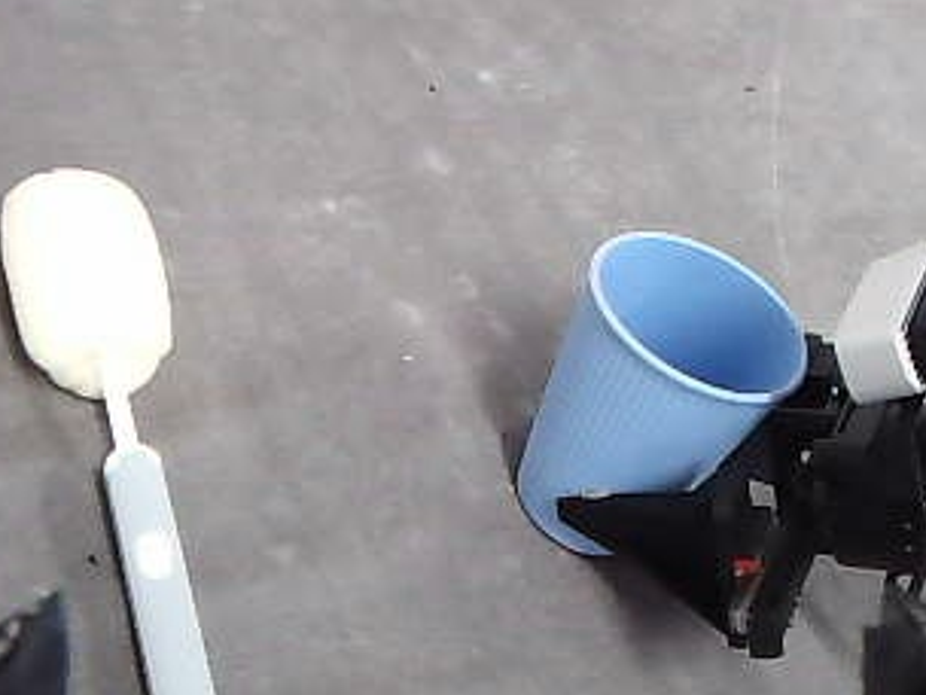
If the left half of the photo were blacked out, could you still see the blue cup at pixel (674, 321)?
yes
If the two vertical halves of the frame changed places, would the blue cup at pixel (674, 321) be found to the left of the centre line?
yes
